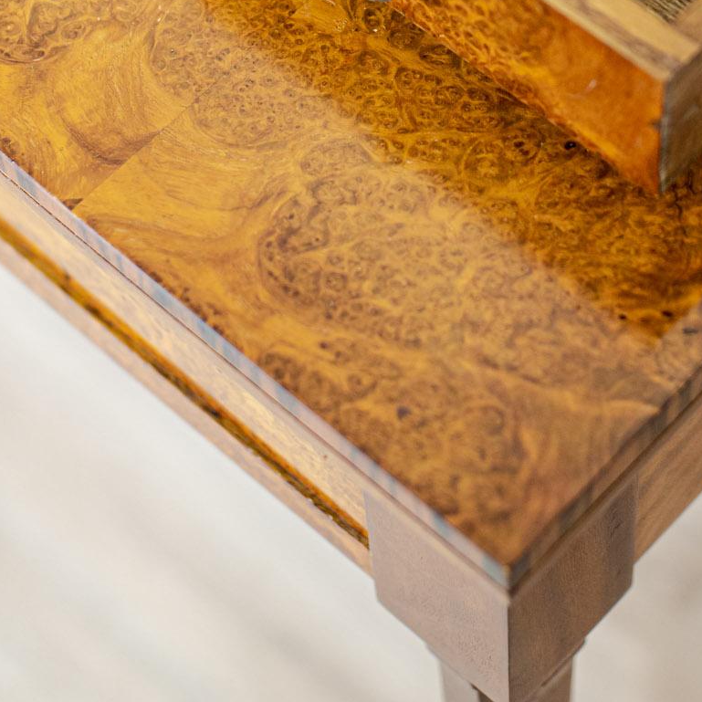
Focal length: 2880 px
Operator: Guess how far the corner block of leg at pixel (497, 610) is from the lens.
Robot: About 77.8 cm.
